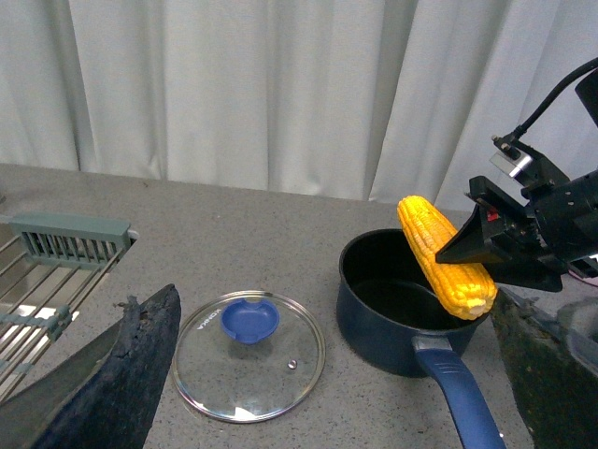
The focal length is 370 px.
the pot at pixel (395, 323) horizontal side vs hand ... Right
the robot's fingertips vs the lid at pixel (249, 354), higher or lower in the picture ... Higher
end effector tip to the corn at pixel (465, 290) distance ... 23.6 cm
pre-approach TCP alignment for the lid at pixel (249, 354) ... 6.4 cm to the left, then 26.1 cm down
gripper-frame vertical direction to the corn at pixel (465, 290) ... Down
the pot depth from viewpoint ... 35.7 cm
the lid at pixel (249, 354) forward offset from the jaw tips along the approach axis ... 21.1 cm
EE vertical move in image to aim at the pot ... Down
